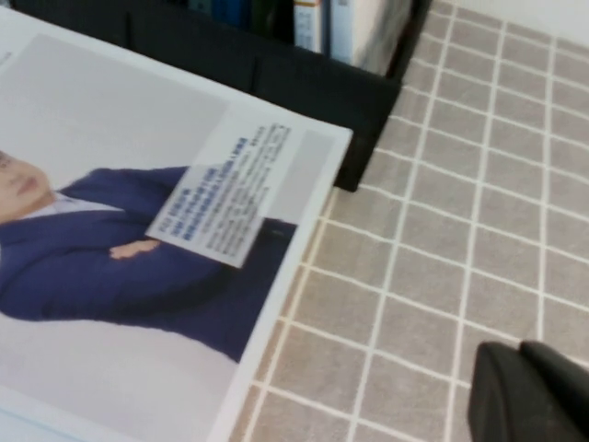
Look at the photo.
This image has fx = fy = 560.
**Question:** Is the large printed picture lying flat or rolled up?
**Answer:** It is lying flat.

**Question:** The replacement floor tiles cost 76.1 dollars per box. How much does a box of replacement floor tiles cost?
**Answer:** 76.1 dollars

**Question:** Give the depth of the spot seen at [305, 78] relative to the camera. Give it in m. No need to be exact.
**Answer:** 0.32 m

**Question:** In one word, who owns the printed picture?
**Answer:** Unknown

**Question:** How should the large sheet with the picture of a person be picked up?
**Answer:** Hold it gently by its edges so it doesn't crease or tear.

